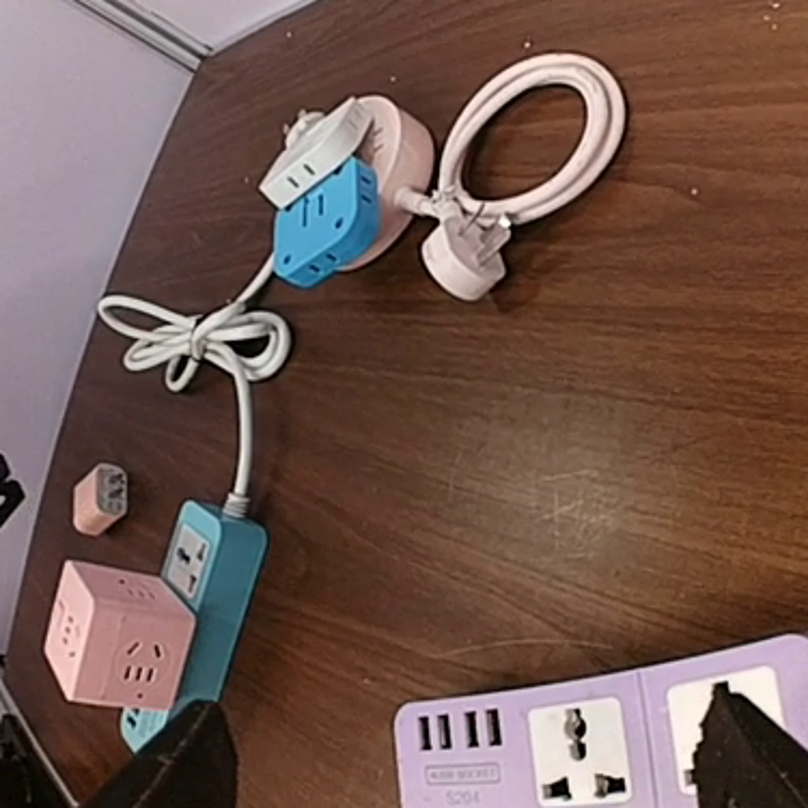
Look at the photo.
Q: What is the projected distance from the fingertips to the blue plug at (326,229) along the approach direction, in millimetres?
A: About 291 millimetres.
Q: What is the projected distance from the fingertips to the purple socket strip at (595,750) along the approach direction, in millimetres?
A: About 72 millimetres.
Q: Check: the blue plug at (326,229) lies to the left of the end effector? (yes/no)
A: Yes.
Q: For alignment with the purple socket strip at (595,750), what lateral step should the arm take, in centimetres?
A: Right: 4.2 centimetres.
